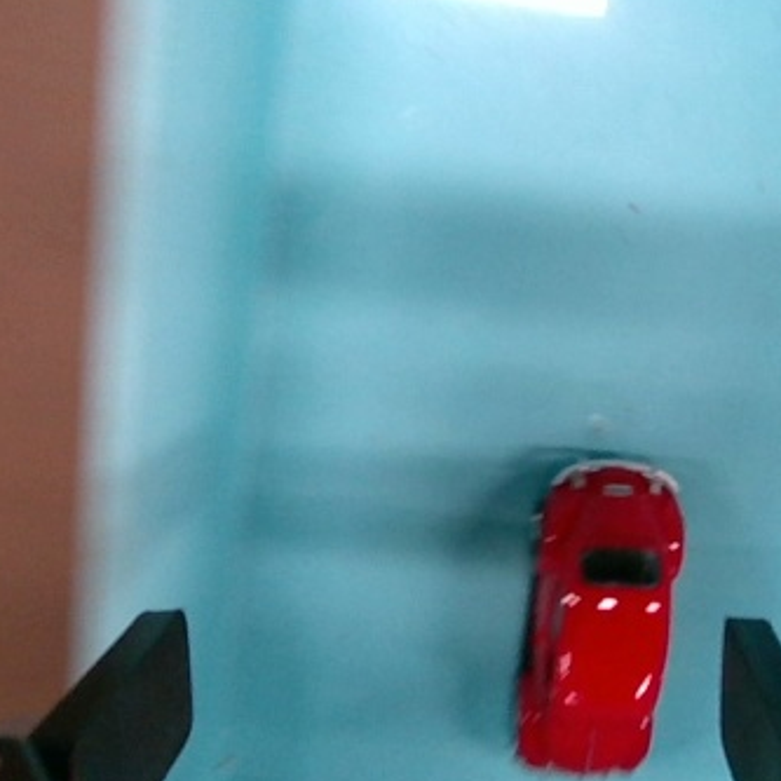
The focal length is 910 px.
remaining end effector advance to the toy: 8.7 centimeters
